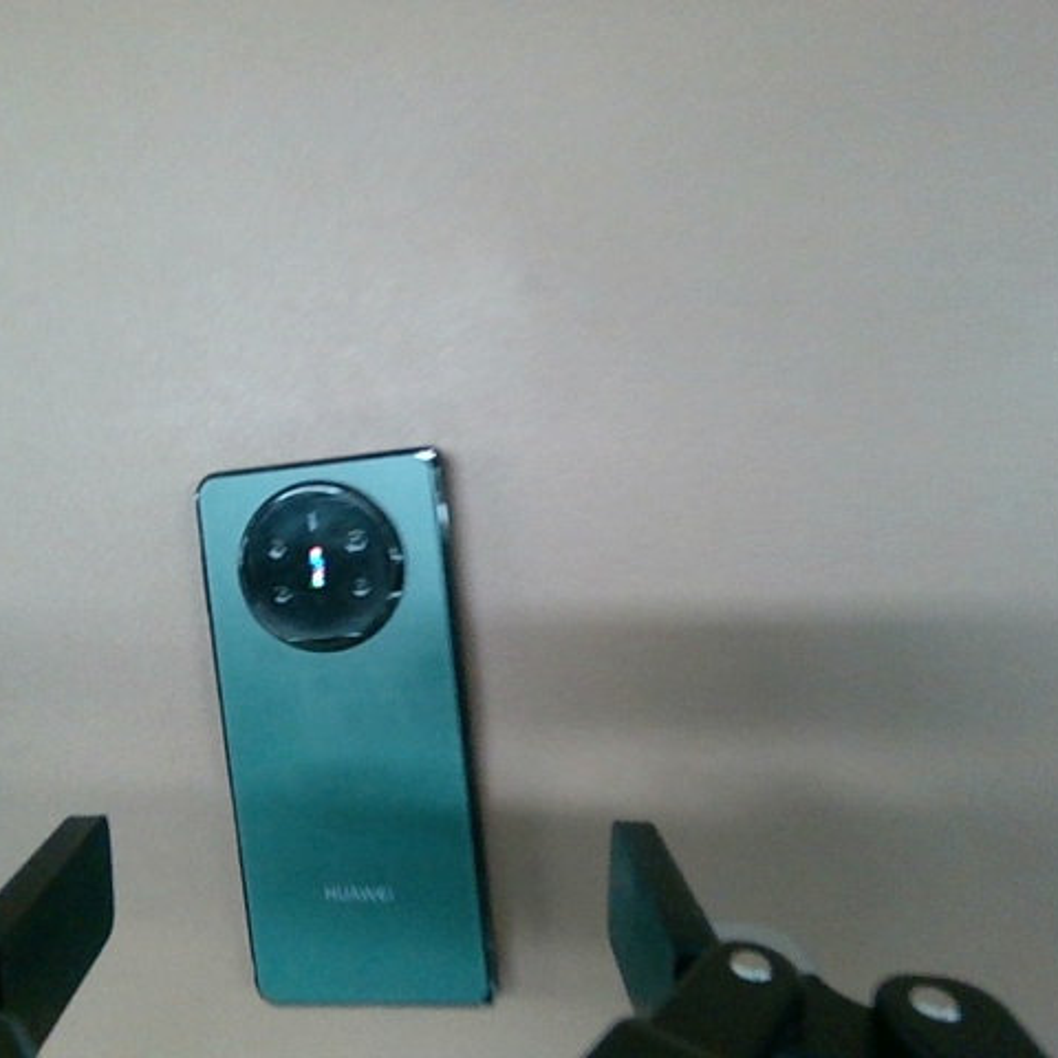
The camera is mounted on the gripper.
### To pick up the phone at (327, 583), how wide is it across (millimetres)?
68 mm

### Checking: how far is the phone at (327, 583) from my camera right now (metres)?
0.233 m

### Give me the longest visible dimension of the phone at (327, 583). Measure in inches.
6.0 in

